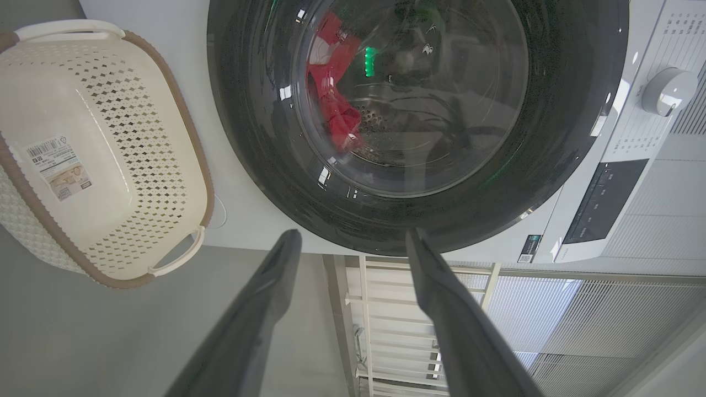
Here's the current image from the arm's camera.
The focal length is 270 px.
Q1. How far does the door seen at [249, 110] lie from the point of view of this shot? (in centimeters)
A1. Approximately 37.0 centimeters

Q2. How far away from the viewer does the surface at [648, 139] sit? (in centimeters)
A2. Approximately 35.1 centimeters

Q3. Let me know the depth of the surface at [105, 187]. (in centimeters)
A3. Approximately 41.2 centimeters

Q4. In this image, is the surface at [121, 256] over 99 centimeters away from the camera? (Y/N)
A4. N

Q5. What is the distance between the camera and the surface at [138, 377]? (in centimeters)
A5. Approximately 51.7 centimeters

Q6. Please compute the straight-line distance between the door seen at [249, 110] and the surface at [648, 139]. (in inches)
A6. Approximately 21.6 inches

